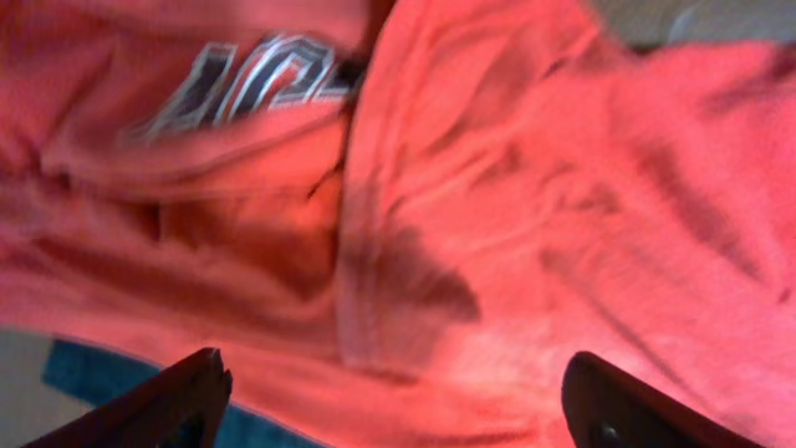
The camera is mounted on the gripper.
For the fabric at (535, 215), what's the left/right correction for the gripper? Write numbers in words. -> forty-four millimetres right
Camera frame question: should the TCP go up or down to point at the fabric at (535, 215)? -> up
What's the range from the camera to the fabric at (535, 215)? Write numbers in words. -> one hundred twenty-six millimetres
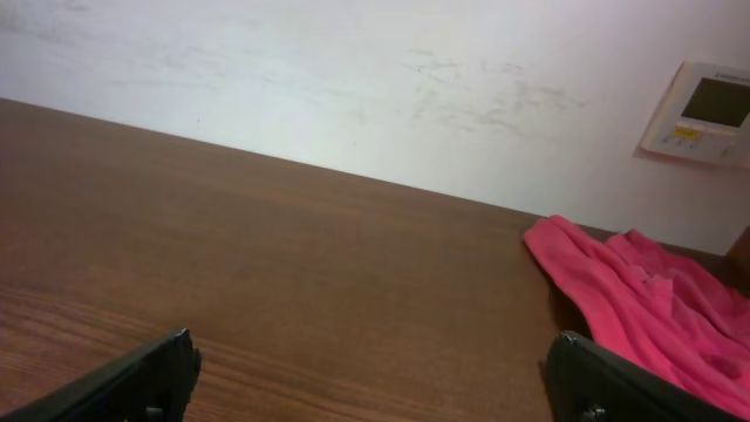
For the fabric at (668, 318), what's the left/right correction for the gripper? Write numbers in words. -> two hundred ninety-nine millimetres right
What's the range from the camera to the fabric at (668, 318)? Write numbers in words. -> three hundred eighty-one millimetres
